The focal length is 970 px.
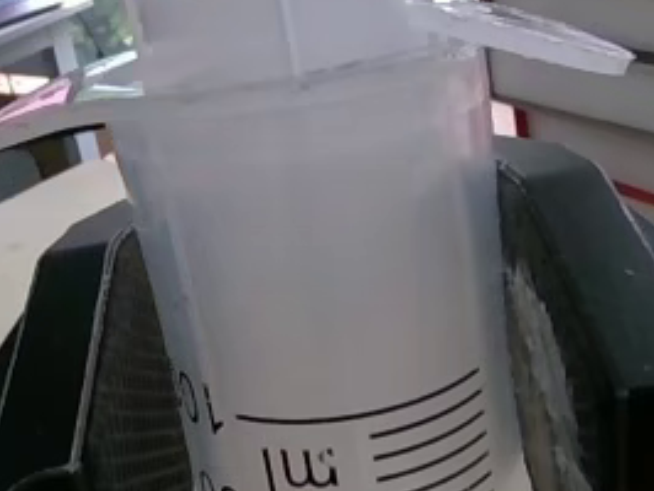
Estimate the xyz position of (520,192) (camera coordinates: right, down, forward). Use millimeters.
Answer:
(16, -4, 82)

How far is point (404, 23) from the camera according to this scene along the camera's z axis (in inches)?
3.10

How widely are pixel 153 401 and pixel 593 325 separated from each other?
3.8 cm

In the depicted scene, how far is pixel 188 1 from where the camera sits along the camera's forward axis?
3.02 inches

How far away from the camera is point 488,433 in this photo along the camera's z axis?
0.292ft

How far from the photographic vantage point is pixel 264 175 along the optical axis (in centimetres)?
7.6

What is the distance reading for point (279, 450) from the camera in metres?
0.086

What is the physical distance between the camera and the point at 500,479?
0.299 feet

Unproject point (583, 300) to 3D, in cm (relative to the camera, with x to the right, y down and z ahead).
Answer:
(1.7, 0.4, 6.9)

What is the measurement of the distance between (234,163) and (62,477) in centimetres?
2.7

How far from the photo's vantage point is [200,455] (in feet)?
0.298

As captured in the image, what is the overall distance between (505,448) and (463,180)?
26 millimetres

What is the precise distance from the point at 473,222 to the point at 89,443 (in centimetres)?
3.7

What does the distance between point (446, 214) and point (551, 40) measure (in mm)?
18

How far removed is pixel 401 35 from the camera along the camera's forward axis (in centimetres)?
7.9

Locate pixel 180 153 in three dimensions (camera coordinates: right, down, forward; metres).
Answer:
(-0.012, -0.007, 0.078)

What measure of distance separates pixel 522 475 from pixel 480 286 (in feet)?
0.067

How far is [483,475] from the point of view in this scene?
90 millimetres
